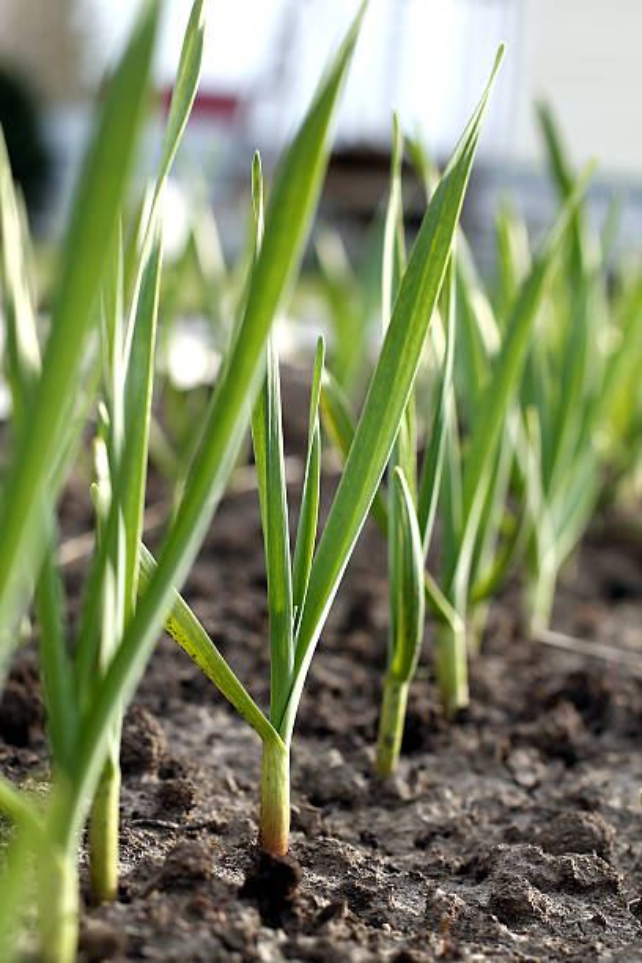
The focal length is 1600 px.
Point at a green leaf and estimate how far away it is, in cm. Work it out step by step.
Location: (383, 402)
Endpoints: (284, 737), (501, 47)
Apparent span = sqrt((501 - 284)^2 + (737 - 47)^2) = 723 px
Real span: about 20.6 cm
Distance from the camera = focal length * real span / apparent span = 1600 * 20.6 / 723 = 45.6 cm
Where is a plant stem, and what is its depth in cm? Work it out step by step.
Location: (106, 831)
Endpoints: (101, 900), (117, 743)
Apparent span = sqrt((117 - 101)^2 + (900 - 743)^2) = 158 px
Real span: about 4.2 cm
Distance from the camera = focal length * real span / apparent span = 1600 * 4.2 / 158 = 42.5 cm
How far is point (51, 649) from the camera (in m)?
0.38
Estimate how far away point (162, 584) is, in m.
0.38
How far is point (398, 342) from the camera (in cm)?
45.5
